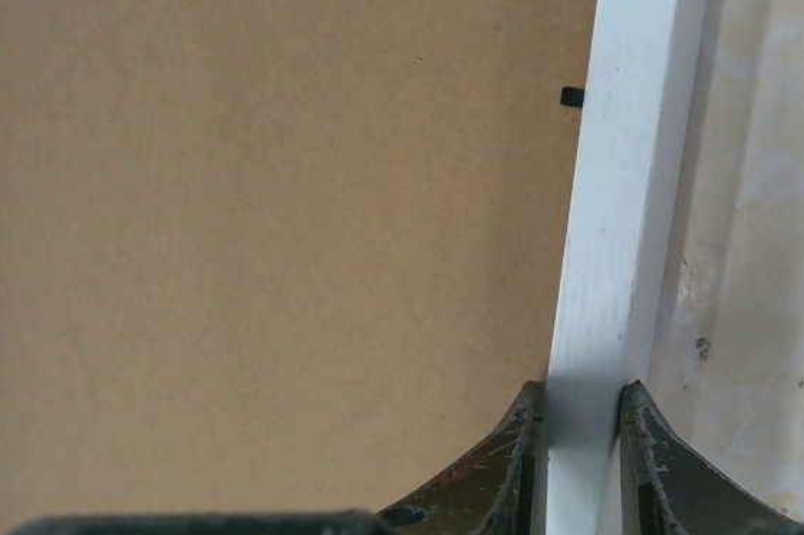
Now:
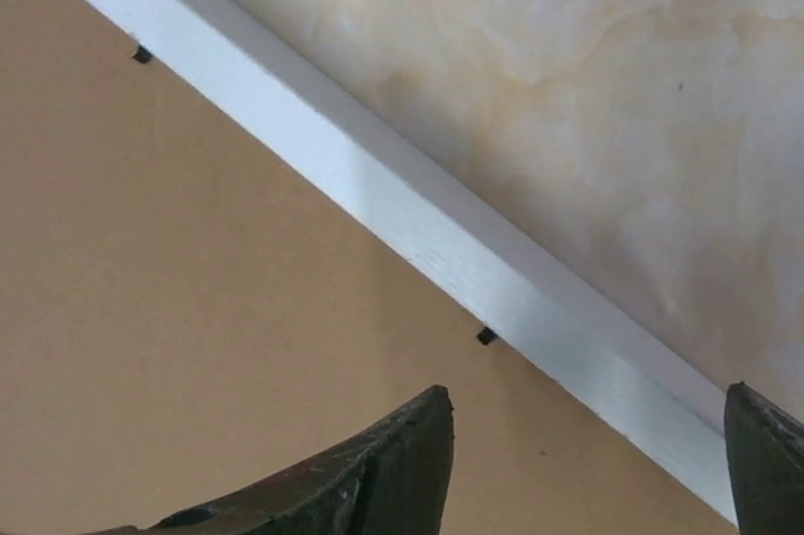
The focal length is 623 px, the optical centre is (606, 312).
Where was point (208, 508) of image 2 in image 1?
on the gripper
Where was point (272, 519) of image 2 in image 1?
on the gripper
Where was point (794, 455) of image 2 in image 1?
on the gripper
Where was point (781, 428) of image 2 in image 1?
on the gripper
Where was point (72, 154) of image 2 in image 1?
out of view
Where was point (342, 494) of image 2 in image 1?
on the gripper
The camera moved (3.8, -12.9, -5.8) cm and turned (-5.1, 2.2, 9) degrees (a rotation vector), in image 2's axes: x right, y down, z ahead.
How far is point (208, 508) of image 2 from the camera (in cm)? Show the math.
Same point in image 1: it moves with the camera, so can't triangulate
Estimated depth ≈ 7.8 cm
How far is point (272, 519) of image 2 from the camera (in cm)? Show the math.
Same point in image 1: it moves with the camera, so can't triangulate
Estimated depth ≈ 7.0 cm
